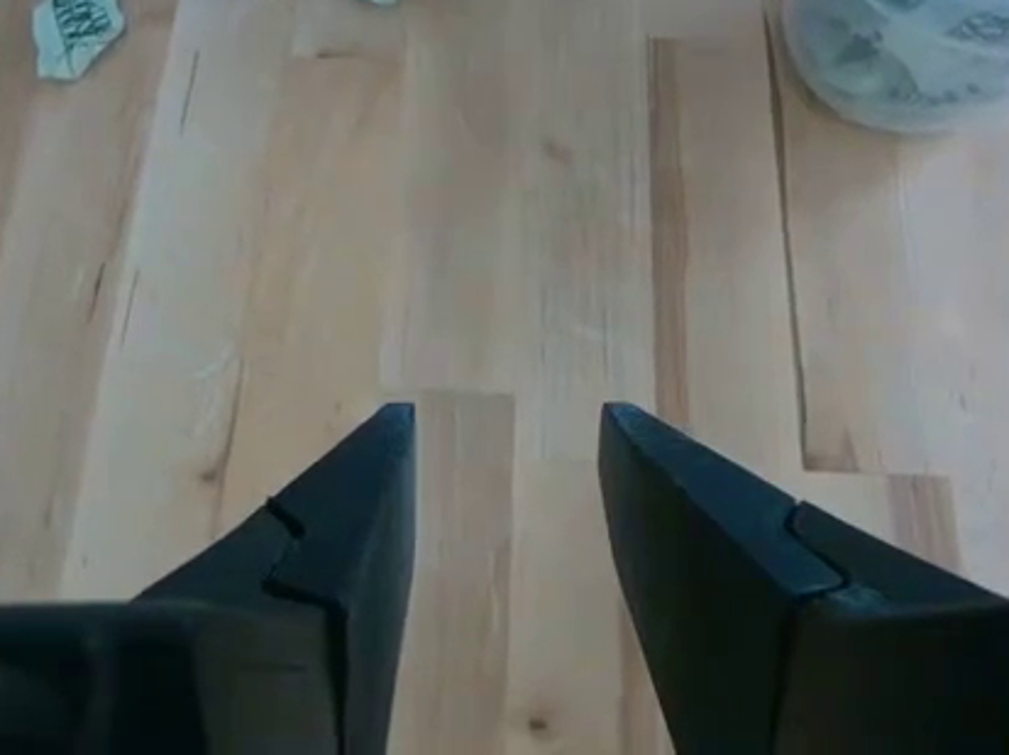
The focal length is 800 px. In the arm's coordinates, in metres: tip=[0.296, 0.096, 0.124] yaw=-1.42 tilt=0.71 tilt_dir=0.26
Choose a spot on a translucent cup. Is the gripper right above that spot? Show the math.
Translucent cup: pixel (919, 32)
Where the gripper would land: (527, 527)
Offset right in the picture ≈ 0.112 m
Offset up in the picture ≈ 0.127 m
Picture right, in the arm's axes = (cos(yaw), sin(yaw)) = (cos(-1.42), sin(-1.42)) = (0.150, -0.989)
Picture up, in the arm's axes = (-sin(yaw), cos(yaw)) = (0.989, 0.150)
Move = offset right × picture right + offset up × picture up = 0.112 × (0.150, -0.989) + 0.127 × (0.989, 0.150) = (0.142, -0.092) m
Target = tip + move = (0.296, 0.096) + (0.142, -0.092) = (0.438, 0.004) m
Distance to move = √(0.142² + (-0.092)²) = 0.169 m
Lined up (within 0.02 m)? 0.169 ≥ 0.02, so no
